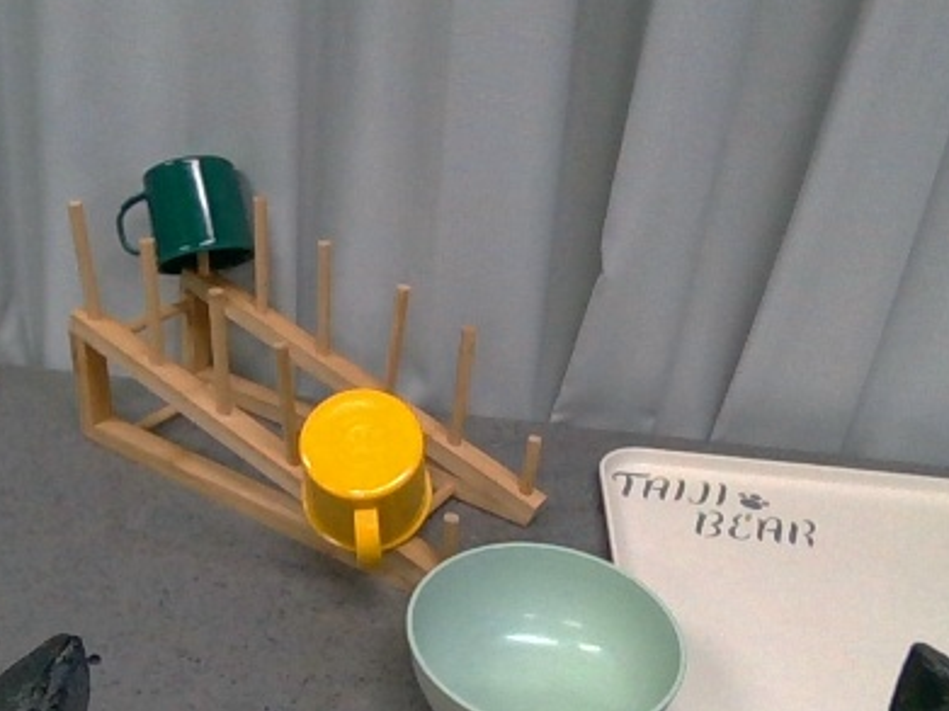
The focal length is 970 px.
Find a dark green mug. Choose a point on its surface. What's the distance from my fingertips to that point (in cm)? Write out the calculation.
Where the fingertips would meet: at (490, 671), depth ~ 10.2 cm
Dark green mug: at (195, 209), depth ~ 67.7 cm
Forward = object depth - fingertip depth = 67.7 - 10.2 = 57.5 cm
Right of the fingertips ~ -14.8 cm
Down from the fingertips ~ -21.8 cm
Total distance = sqrt(forward**2 + right**2 + down**2) = sqrt(57.5**2 + (-14.8)**2 + (-21.8)**2) = 63.2 cm
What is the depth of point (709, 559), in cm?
63.0
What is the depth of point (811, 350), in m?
0.704
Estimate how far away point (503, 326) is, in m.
0.727
